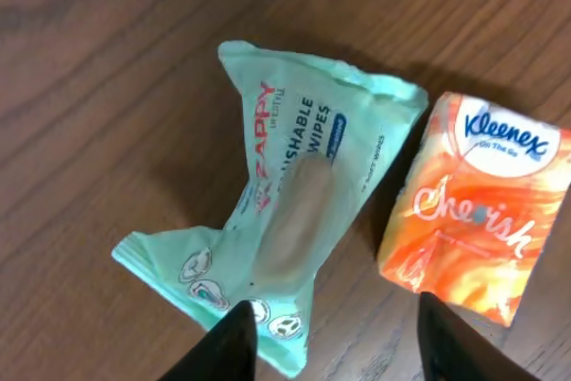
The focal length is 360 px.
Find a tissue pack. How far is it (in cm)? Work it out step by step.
Position in the image: (480, 204)
Edges: (408, 176), (549, 233)
Apparent span = √((549 - 408)² + (233 - 176)²) = 152 px
True span ≈ 5.6 cm
Distance from the camera = focal length · true span / apparent span = 360 · 5.6 / 152 = 13.3 cm
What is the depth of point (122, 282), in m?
0.17
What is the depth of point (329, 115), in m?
0.11
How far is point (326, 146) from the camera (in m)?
0.12
